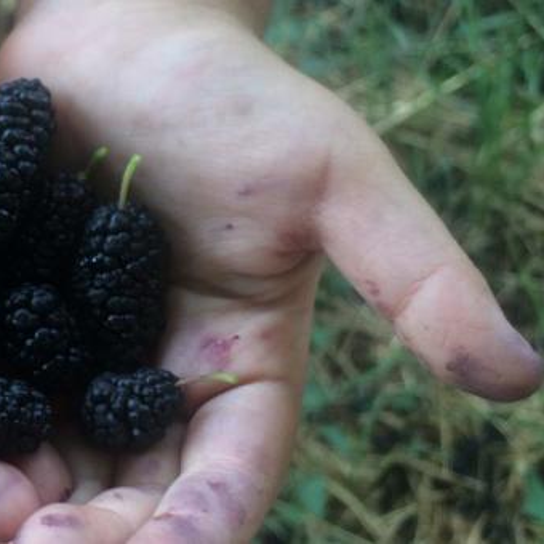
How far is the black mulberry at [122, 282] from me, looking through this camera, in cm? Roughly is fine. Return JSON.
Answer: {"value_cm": 38}
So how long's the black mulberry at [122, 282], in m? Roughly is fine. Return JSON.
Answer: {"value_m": 0.04}
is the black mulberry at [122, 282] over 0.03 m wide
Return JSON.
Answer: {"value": false}
